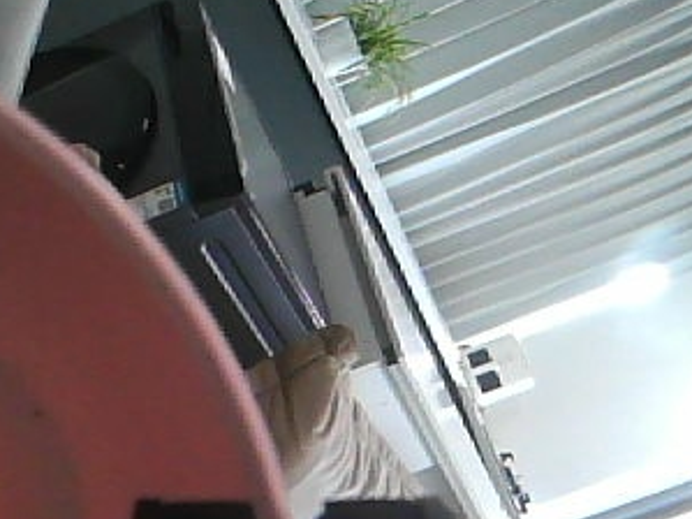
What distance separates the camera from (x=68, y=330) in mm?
156

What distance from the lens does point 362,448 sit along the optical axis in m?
1.891

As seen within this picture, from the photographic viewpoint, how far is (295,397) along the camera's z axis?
1719mm

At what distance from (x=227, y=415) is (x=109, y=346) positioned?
0.029 metres

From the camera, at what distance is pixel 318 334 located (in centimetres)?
177.4

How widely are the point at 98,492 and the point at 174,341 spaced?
0.135 feet

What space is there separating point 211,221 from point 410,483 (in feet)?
2.299

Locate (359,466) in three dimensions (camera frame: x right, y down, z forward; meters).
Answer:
(0.022, 0.341, 1.877)

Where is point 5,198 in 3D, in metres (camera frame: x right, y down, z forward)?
(-0.043, -0.008, 0.141)

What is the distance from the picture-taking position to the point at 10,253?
5.95 inches

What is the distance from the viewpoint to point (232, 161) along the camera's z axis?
189.4 centimetres

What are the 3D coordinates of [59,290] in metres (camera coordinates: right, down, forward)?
(-0.039, 0.004, 0.152)

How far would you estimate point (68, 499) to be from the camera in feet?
0.552

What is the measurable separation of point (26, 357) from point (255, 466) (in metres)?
0.057

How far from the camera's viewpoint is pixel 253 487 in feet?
0.392

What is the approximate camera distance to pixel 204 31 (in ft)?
7.081
